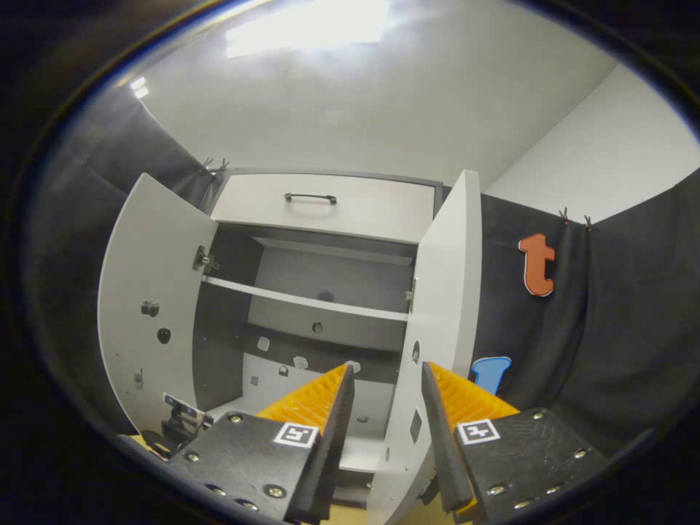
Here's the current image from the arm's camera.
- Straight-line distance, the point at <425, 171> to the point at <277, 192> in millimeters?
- ~1828mm.
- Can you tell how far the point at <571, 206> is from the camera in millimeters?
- ~797mm.
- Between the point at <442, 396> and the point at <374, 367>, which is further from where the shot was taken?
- The point at <374, 367>.
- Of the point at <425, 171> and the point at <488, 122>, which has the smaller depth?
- The point at <488, 122>.
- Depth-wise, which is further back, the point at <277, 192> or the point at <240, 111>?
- The point at <240, 111>.
